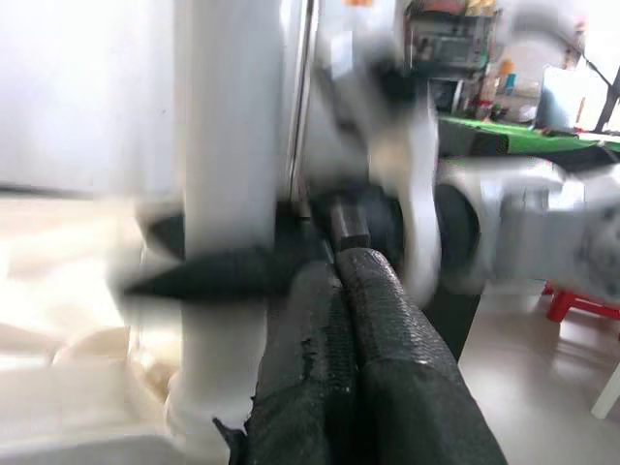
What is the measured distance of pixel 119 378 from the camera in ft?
0.623

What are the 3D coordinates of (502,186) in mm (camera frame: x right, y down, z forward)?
(104, -26, 220)

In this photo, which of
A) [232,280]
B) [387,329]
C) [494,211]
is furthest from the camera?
[494,211]

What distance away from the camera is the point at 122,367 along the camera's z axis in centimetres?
19.8

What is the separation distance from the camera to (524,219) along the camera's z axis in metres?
0.220

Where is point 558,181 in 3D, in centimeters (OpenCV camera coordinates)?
(13.8, -3.0, 22.3)

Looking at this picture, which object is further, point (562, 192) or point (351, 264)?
point (562, 192)

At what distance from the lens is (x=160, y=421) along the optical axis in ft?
0.567

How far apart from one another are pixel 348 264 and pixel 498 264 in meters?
0.176

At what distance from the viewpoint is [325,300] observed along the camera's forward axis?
0.233ft

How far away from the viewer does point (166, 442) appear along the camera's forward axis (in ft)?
0.546

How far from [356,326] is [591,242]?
0.216 meters

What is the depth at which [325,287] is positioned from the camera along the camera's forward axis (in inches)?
2.95

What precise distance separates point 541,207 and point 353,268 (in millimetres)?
182

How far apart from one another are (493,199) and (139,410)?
208 millimetres

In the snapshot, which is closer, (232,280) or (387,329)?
(387,329)

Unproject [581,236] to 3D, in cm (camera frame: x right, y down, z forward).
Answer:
(15.1, 0.2, 22.3)

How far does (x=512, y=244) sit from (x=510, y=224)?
1.2 cm

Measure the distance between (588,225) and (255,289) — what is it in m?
0.198

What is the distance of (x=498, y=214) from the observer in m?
0.220

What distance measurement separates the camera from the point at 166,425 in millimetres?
170

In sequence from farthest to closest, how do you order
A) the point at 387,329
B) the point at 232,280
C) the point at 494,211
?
the point at 494,211, the point at 232,280, the point at 387,329

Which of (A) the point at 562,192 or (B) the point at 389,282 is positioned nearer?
(B) the point at 389,282
